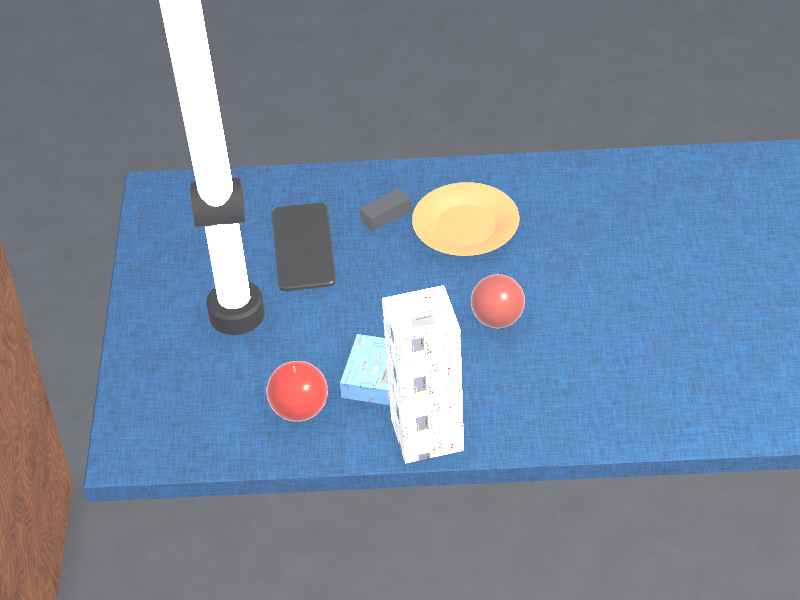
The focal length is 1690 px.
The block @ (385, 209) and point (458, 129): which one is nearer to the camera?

the block @ (385, 209)

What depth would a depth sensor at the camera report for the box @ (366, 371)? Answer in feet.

Around 6.6 ft.

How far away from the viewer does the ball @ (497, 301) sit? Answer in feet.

About 6.7 ft.

